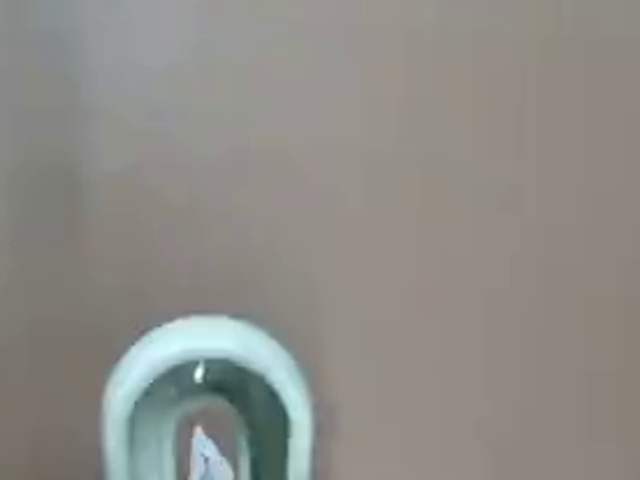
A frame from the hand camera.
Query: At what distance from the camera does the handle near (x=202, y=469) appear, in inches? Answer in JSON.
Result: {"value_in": 8.4}
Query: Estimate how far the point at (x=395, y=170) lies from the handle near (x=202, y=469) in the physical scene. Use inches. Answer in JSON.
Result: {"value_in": 10.4}
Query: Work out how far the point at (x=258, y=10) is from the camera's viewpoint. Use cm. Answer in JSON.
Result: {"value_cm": 43.6}
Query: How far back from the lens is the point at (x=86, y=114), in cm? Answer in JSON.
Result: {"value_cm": 41.0}
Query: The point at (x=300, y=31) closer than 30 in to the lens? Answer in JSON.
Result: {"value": true}
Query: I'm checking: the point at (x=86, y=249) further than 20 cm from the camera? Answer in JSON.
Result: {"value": true}
